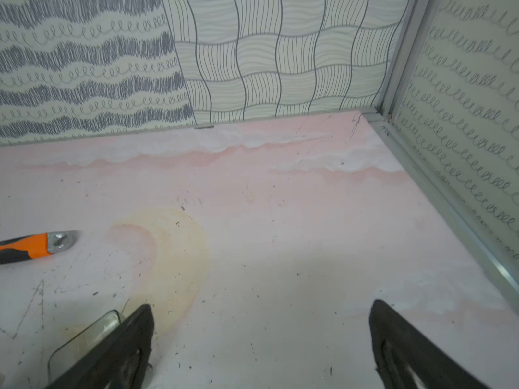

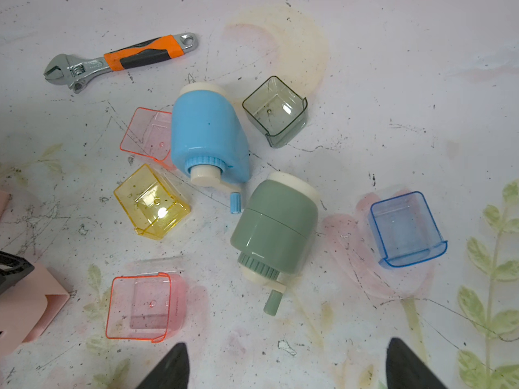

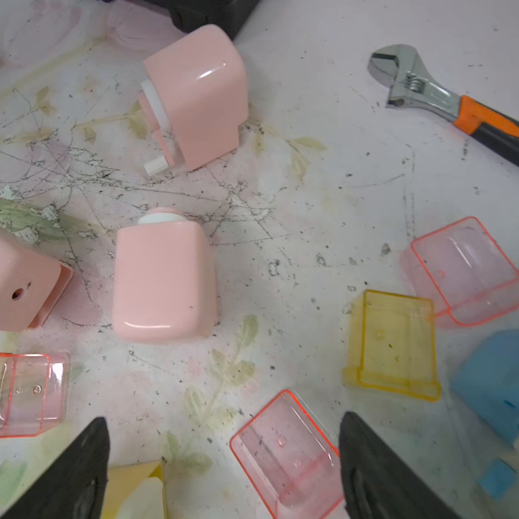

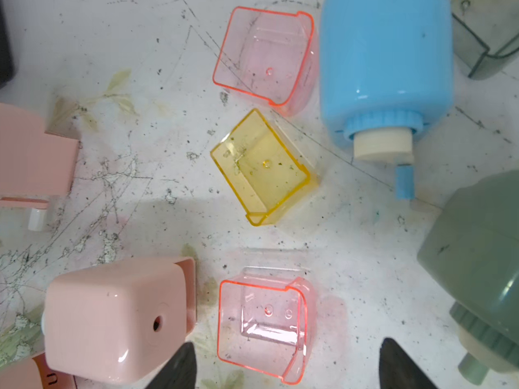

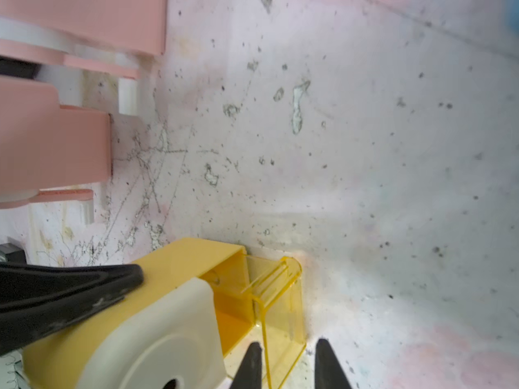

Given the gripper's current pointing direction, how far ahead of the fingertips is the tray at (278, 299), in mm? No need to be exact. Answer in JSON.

{"result_mm": 29}

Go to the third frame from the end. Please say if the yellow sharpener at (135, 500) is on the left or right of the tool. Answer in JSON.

{"result": "left"}

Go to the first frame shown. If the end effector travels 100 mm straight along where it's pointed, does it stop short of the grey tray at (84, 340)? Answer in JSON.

{"result": false}

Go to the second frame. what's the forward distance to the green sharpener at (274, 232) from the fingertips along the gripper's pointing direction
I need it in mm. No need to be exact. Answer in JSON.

{"result_mm": 106}

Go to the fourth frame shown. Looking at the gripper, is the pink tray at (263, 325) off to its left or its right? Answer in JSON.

{"result": "left"}

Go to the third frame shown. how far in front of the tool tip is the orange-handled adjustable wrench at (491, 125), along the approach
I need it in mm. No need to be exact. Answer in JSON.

{"result_mm": 200}

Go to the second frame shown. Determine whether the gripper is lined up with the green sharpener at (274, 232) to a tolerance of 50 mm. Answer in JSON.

{"result": true}

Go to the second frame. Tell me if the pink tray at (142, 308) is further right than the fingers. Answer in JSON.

{"result": false}

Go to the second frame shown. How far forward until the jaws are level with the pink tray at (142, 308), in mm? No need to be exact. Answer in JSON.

{"result_mm": 139}

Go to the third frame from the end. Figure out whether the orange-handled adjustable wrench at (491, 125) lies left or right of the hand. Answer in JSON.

{"result": "right"}

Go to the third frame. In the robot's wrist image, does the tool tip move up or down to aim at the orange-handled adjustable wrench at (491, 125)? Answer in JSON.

{"result": "up"}

